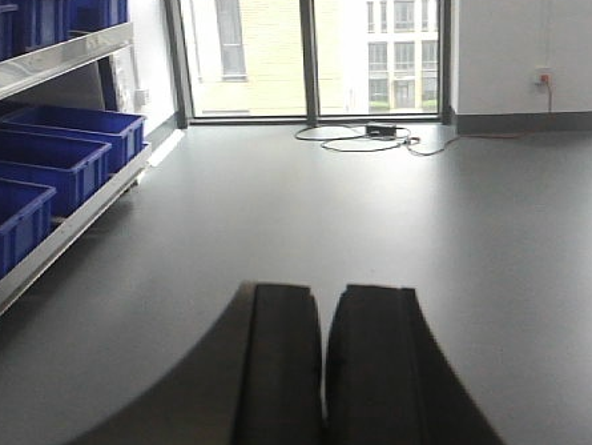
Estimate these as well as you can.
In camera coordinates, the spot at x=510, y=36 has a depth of 3345 millimetres.
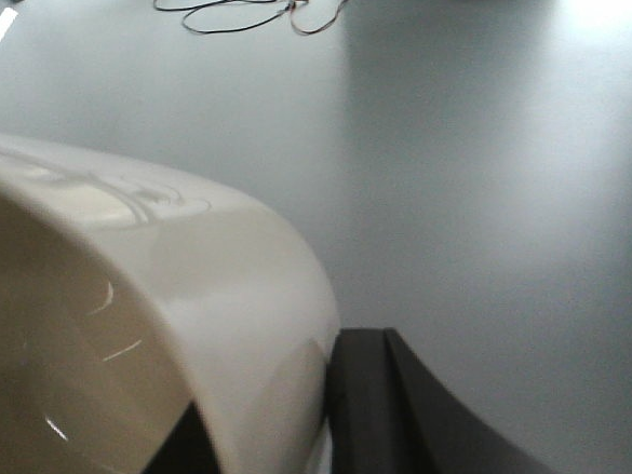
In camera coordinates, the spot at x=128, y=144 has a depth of 1751 millimetres.
